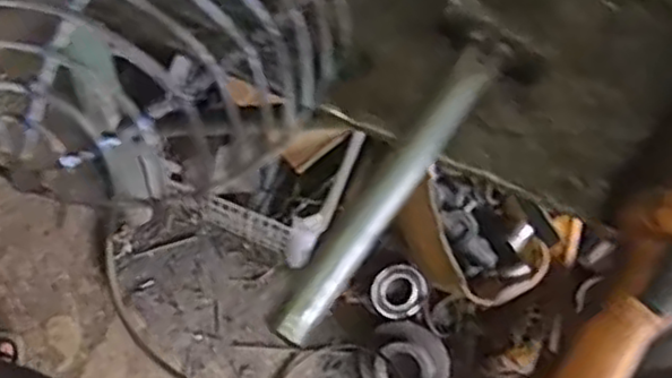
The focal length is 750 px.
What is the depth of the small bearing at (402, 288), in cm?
121.7
